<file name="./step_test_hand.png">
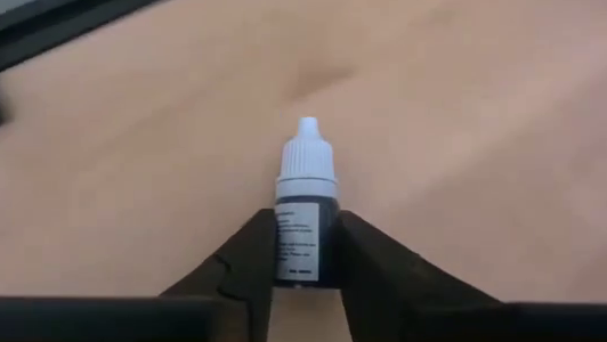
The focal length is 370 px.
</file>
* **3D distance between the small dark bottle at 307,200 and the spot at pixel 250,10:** 72 millimeters
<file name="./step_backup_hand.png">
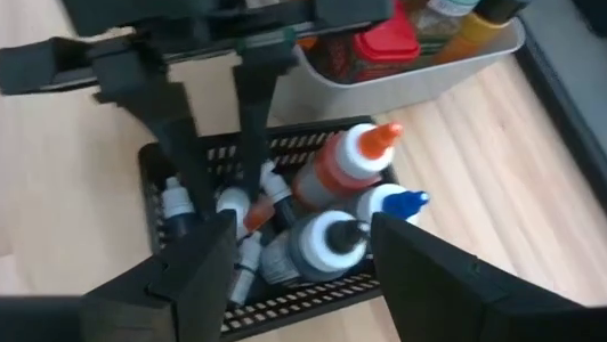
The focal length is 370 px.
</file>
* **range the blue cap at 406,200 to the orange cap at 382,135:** 32 millimeters
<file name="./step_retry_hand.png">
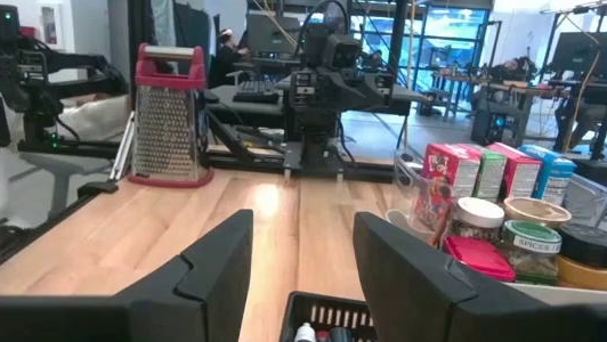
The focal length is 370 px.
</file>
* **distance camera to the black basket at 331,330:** 302 millimeters
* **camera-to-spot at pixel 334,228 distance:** 564 millimeters
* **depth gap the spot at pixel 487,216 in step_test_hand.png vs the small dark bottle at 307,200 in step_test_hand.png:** 28 millimeters
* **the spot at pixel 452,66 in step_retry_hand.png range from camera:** 5211 millimeters
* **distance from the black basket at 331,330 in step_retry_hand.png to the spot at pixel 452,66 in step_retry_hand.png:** 5540 millimeters
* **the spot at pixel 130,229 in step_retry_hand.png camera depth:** 492 millimeters
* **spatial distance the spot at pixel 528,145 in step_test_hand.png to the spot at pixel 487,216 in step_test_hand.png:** 30 millimeters
